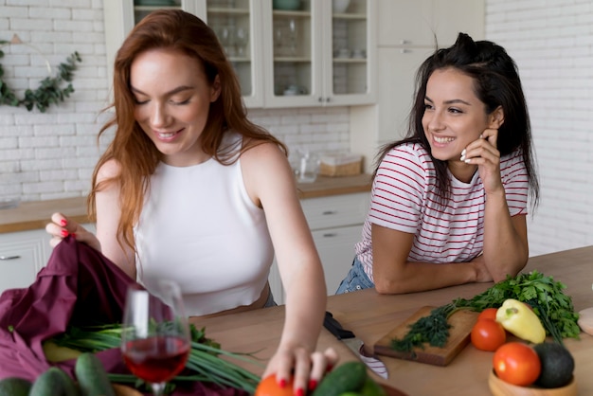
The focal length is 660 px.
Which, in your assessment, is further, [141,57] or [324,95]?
[324,95]

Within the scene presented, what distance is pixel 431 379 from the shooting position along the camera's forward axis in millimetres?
1372

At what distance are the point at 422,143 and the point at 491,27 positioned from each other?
3.01m

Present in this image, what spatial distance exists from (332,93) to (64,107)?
168cm

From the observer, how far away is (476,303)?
67.4 inches

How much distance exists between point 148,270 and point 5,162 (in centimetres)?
235

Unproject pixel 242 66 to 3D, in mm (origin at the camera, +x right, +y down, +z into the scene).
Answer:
(-330, -809, 4074)

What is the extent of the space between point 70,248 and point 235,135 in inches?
23.0

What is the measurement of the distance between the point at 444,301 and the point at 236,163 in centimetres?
70

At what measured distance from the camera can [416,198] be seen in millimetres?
2061

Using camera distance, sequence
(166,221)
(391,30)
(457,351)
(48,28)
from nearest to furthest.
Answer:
(457,351), (166,221), (48,28), (391,30)

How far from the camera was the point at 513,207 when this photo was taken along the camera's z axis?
228 centimetres

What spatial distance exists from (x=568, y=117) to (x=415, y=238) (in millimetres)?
2659

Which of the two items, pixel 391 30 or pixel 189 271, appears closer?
pixel 189 271

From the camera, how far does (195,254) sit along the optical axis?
5.94 ft

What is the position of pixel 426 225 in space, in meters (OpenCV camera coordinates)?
(0.42, 0.09, 2.11)

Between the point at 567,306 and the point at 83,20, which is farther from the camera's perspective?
the point at 83,20

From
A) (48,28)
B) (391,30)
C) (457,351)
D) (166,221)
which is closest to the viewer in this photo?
(457,351)

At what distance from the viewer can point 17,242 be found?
327 centimetres

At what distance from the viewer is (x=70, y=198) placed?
3.98m

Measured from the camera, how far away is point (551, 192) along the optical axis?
4.49 meters

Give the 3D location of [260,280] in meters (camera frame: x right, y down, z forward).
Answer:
(-0.10, 0.24, 1.92)

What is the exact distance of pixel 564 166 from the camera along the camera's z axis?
172 inches
